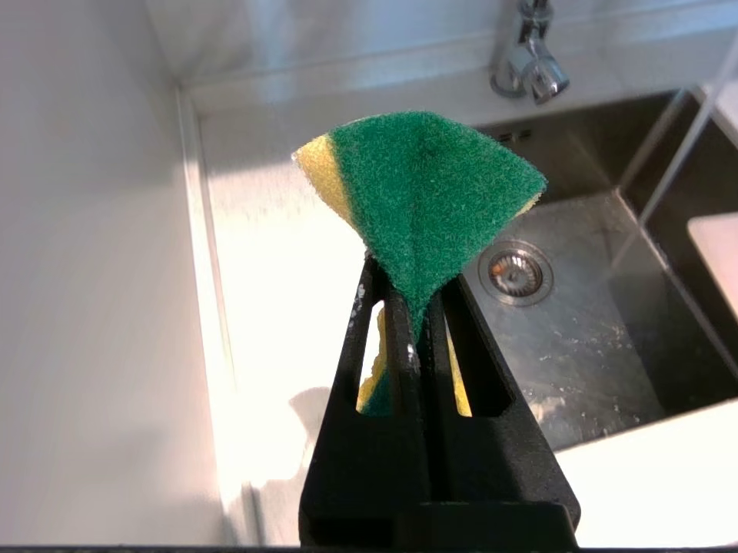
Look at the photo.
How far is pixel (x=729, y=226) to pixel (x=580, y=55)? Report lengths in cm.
25.0cm.
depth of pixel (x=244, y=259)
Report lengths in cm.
43.1cm.
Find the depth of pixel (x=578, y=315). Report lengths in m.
0.644m.
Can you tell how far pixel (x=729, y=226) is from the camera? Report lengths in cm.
47.1cm.
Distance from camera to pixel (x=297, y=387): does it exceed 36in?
No.
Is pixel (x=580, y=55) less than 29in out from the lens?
Yes.
